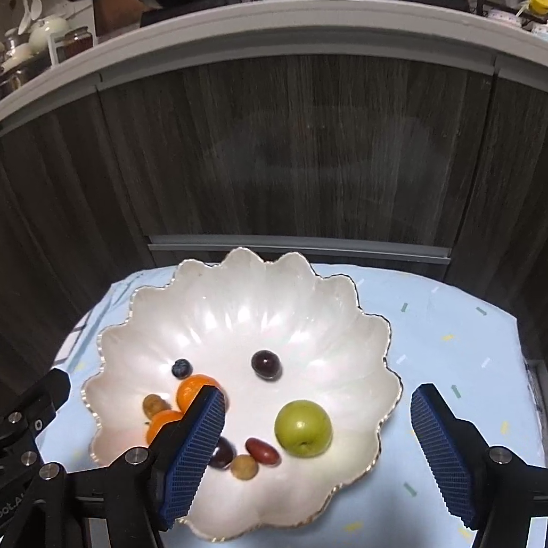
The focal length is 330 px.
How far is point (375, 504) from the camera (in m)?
0.239
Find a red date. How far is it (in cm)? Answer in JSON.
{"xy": [263, 450], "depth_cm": 25.4}
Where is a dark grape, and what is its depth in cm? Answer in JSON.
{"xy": [266, 365], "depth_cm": 30.6}
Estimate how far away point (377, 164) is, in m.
0.442
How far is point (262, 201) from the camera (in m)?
0.510
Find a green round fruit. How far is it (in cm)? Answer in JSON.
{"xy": [303, 427], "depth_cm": 24.3}
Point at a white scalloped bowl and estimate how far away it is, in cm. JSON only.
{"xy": [259, 263], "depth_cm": 35.1}
